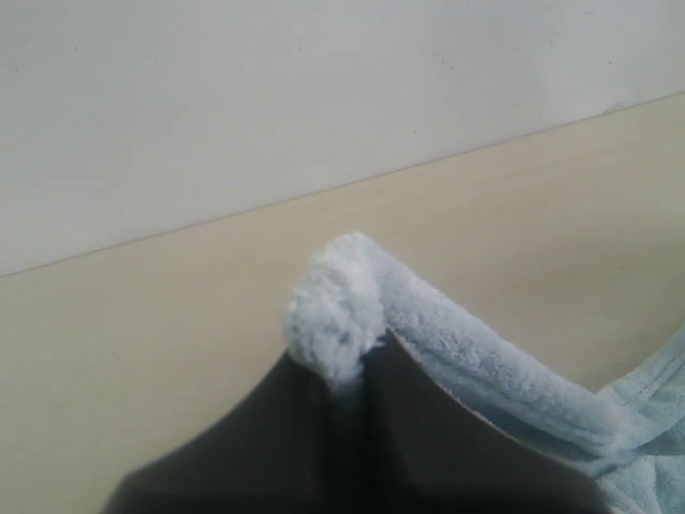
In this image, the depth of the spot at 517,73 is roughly 541 mm.
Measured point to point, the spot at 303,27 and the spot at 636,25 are 324 mm apart.
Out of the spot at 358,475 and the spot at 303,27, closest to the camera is the spot at 358,475.
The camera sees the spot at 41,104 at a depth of 494 mm.
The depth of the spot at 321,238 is 574 mm.
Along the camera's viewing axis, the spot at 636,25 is 517 mm out.
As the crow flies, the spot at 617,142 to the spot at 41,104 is 575 mm.
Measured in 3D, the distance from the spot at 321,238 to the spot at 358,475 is 476 mm.
